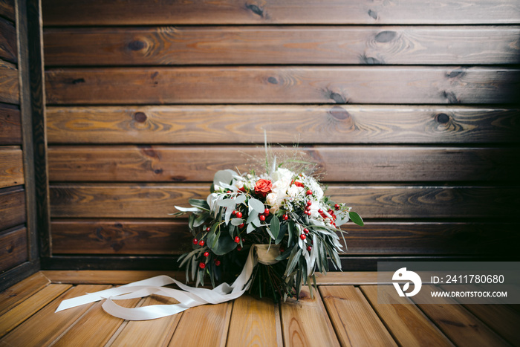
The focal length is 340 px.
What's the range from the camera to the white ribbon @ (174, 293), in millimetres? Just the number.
830
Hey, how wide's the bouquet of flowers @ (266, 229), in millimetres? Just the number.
406
